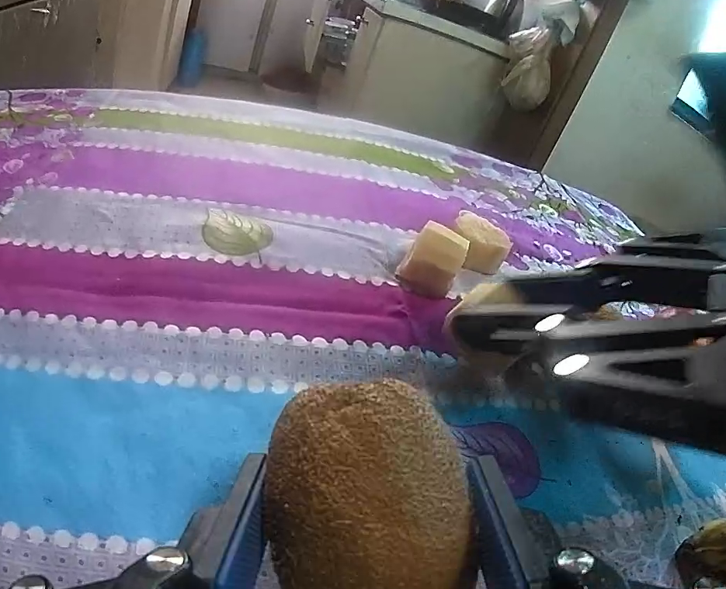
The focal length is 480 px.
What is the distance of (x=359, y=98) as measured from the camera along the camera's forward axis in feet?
4.85

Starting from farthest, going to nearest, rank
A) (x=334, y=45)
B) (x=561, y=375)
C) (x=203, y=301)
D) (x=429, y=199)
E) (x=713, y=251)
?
(x=334, y=45) → (x=429, y=199) → (x=203, y=301) → (x=713, y=251) → (x=561, y=375)

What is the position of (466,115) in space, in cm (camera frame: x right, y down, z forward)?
(34.3, -61.3, 150.6)

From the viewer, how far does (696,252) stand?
16.3cm

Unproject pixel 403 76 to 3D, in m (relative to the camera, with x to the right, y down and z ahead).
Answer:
(0.128, -0.711, 1.427)

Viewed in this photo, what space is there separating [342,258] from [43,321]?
0.504 ft

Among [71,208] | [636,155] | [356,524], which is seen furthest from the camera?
[636,155]

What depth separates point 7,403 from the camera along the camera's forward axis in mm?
131

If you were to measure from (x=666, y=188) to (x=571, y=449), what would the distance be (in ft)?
5.56

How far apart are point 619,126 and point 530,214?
4.003ft

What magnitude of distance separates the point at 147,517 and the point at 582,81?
1.48m

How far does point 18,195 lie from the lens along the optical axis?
22.0 cm

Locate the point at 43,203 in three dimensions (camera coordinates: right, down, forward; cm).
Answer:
(-17.7, -5.7, 22.0)

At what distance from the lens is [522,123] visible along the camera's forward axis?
1422 mm

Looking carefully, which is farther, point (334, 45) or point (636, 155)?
point (334, 45)

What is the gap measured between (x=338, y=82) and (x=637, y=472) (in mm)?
1851

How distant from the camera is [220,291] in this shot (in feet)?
0.68

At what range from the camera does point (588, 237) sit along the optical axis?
0.41 metres

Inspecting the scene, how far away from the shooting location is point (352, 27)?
66.74 inches

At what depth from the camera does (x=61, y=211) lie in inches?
8.61

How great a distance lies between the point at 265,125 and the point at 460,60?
124.8cm

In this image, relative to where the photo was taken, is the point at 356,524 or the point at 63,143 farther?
the point at 63,143

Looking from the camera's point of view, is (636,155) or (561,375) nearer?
(561,375)
